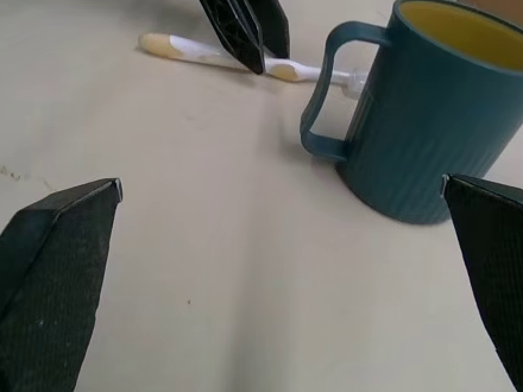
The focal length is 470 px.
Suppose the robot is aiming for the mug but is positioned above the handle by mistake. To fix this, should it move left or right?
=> right
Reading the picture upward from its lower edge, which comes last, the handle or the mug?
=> the mug
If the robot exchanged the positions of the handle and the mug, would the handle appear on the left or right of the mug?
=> right
